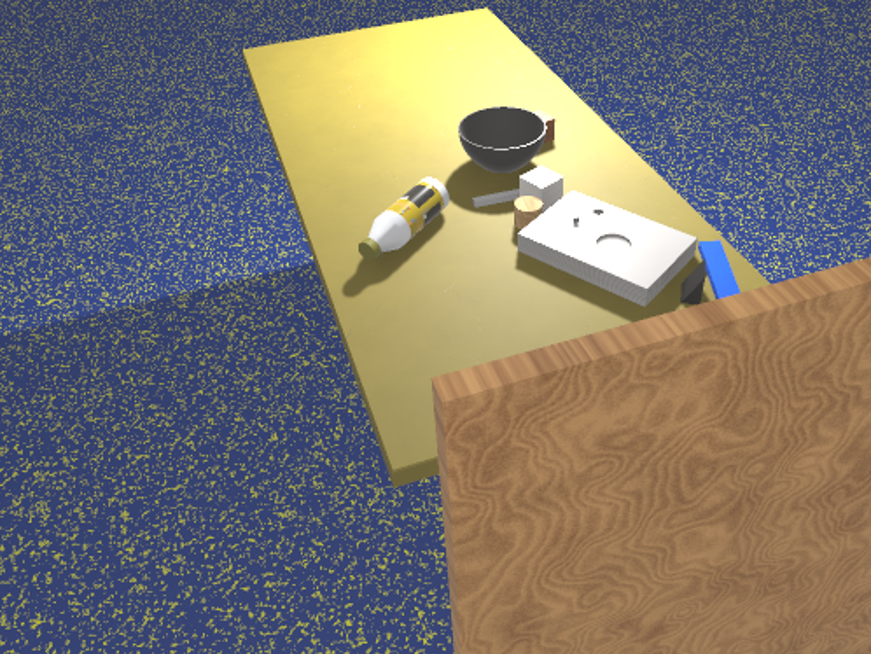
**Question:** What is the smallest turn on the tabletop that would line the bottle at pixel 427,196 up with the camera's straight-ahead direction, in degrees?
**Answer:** 37

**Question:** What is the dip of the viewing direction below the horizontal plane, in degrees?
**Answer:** 42

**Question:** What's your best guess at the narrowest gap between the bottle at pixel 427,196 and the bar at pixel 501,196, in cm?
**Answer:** 4.2

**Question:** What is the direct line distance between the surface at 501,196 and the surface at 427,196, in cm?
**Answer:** 12.8

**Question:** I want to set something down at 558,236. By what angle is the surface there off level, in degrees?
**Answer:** 0

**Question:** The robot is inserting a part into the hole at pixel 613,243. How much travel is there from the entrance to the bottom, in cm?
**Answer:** 0.4

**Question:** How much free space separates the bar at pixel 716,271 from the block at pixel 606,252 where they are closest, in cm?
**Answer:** 0.8

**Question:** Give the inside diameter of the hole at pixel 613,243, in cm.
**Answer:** 4.8

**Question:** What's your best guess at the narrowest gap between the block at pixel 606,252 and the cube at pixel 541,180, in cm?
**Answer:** 1.7

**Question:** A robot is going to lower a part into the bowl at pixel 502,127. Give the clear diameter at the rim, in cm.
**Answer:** 13.6

